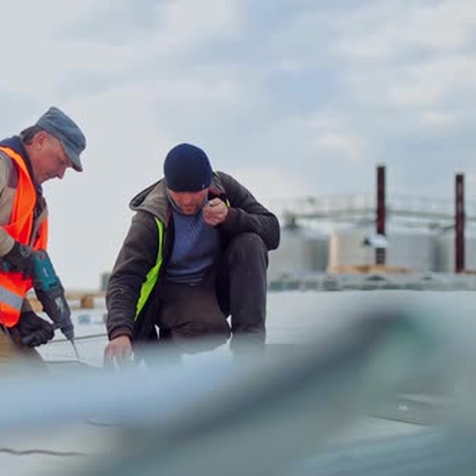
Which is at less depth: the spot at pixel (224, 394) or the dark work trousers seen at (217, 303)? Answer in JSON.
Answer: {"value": "spot at pixel (224, 394)"}
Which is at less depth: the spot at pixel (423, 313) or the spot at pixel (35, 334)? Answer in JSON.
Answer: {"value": "spot at pixel (423, 313)"}
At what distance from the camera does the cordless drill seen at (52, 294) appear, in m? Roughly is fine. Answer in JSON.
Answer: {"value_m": 4.4}
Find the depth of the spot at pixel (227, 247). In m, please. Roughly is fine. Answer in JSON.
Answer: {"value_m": 4.5}
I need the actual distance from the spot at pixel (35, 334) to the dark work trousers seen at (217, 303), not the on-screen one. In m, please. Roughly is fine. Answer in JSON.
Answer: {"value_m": 0.7}
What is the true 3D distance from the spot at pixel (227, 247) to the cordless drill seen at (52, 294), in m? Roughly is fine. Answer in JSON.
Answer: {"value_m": 0.7}
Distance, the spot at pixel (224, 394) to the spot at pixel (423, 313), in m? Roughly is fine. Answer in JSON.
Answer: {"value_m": 0.4}
